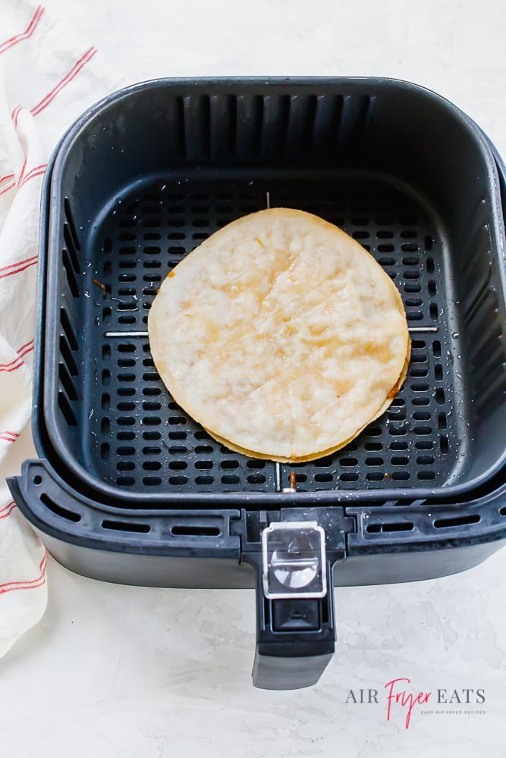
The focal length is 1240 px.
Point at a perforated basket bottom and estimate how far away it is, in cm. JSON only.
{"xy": [180, 443], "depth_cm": 70.3}
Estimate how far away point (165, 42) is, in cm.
80.7
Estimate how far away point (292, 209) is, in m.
0.745
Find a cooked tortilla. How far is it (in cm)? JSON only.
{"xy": [280, 335], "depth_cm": 71.7}
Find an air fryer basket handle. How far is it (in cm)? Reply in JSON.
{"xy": [293, 638], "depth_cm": 58.8}
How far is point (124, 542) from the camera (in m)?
0.608
